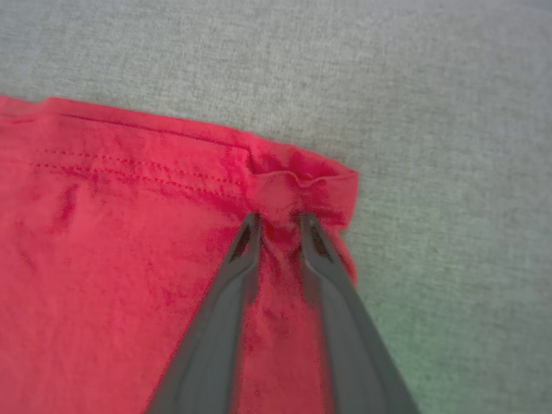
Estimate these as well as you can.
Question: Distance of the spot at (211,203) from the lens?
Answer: 101 millimeters

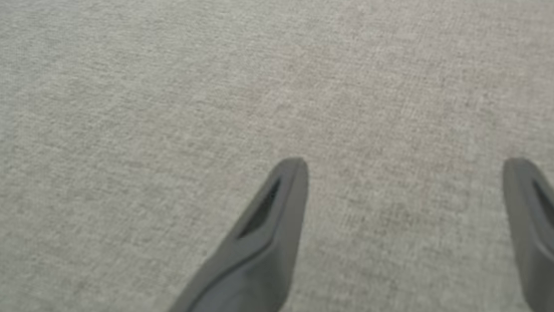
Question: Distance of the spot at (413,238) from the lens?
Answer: 119 millimeters

